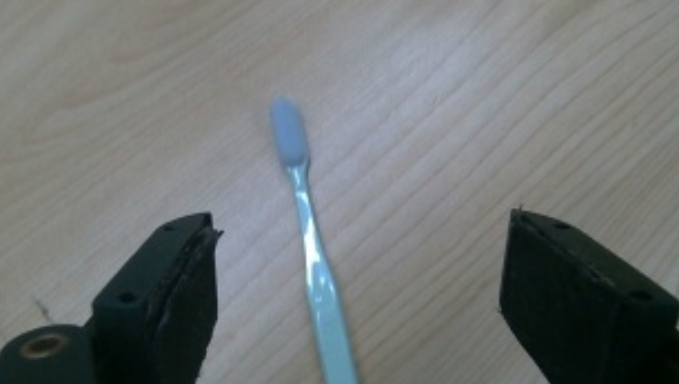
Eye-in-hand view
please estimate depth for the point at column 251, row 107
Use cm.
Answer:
about 20.5 cm
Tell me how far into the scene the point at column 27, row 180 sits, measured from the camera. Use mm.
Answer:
about 204 mm
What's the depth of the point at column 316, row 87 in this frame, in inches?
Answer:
about 8.1 in
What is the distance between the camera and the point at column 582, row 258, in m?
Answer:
about 0.081 m
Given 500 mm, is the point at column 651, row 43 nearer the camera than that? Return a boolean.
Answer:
true
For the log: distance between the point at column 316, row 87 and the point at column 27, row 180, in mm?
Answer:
about 133 mm
